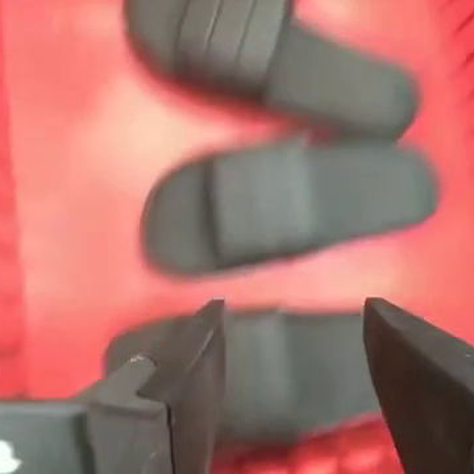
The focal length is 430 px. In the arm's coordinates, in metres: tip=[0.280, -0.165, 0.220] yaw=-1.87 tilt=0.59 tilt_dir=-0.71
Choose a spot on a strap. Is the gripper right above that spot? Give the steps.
Strap: at (231, 28)
Where the gripper would land: (194, 314)
Error right in the picture: about 0.014 m
Error up in the picture: about 0.200 m
Picture right, in the arm's axes = (cos(yaw), sin(yaw)) = (cos(-1.87), sin(-1.87)) = (-0.295, -0.956)
Picture up, in the arm's axes = (-sin(yaw), cos(yaw)) = (0.956, -0.295)
Move = error right * picture right + error up * picture up = 0.014 * (-0.295, -0.956) + 0.200 * (0.956, -0.295) = (0.187, -0.072) m
Target = tip + move = (0.280, -0.165) + (0.187, -0.072) = (0.467, -0.237) m
Length of the move = sqrt(0.187^2 + (-0.072)^2) = 0.200 m
Lined up (within 0.02 m)? 0.200 >= 0.02, so no
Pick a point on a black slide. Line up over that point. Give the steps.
Black slide: at (257, 204)
Where the gripper would land: (194, 314)
Error right in the picture: about 0.033 m
Error up in the picture: about 0.072 m
Picture right, in the arm's axes = (cos(yaw), sin(yaw)) = (cos(-1.87), sin(-1.87)) = (-0.295, -0.956)
Picture up, in the arm's axes = (-sin(yaw), cos(yaw)) = (0.956, -0.295)
Move = error right * picture right + error up * picture up = 0.033 * (-0.295, -0.956) + 0.072 * (0.956, -0.295) = (0.059, -0.053) m
Target = tip + move = (0.280, -0.165) + (0.059, -0.053) = (0.339, -0.218) m
Length of the move = sqrt(0.059^2 + (-0.053)^2) = 0.079 m
Lined up before the move (within 0.02 m)? 0.079 >= 0.02, so no
